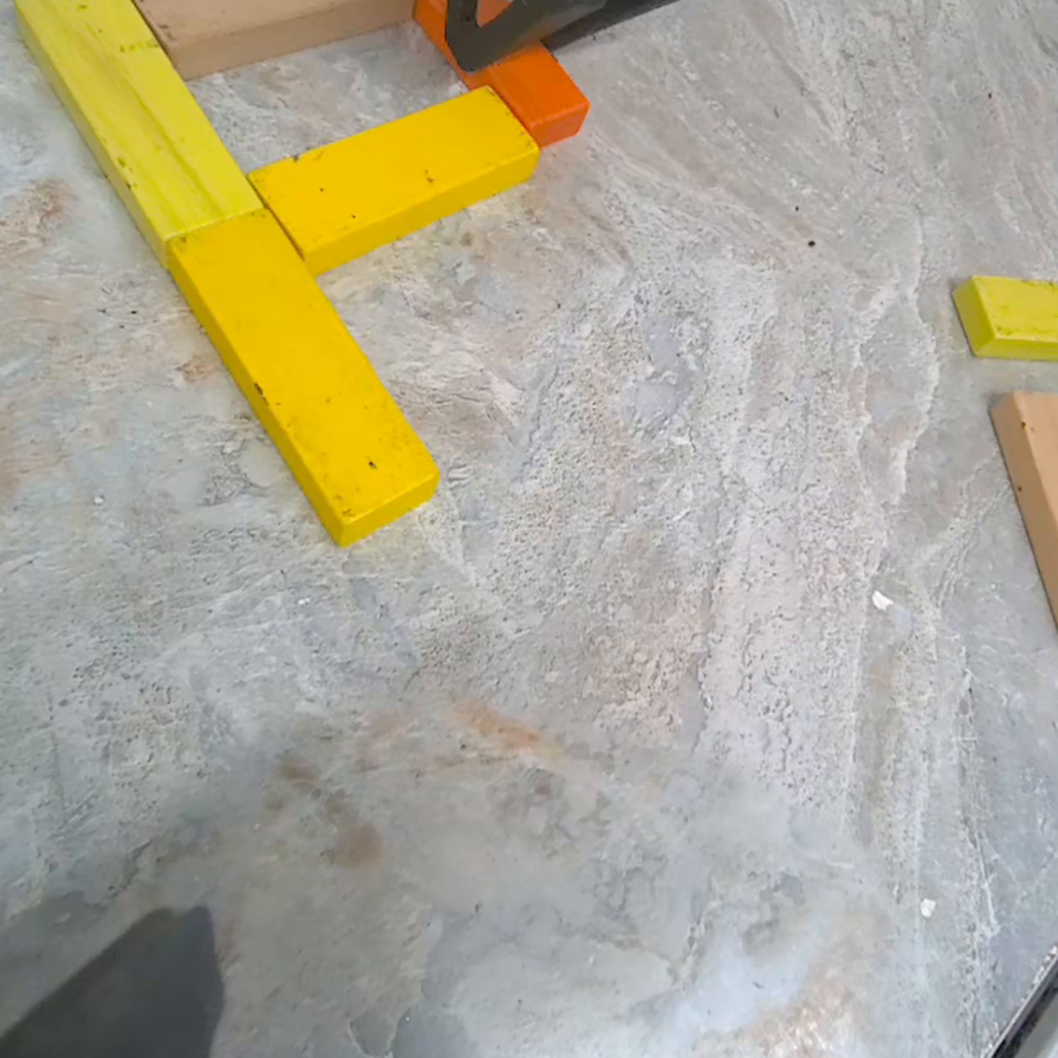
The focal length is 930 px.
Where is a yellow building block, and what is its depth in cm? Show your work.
Location: (373, 186)
Edges: (282, 224), (522, 124)
Span in the image = sqrt((522 - 282)**2 + (224 - 124)**2) = 260 px
Real span ~ 8.5 cm
Depth = focal length * real span / span in the image = 930 * 8.5 / 260 = 30.4 cm
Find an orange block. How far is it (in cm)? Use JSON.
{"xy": [530, 82], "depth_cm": 32.2}
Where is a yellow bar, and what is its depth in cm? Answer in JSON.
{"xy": [1029, 319], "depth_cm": 36.6}
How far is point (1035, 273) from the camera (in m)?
0.401
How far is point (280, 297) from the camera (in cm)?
25.3
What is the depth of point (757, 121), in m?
0.378
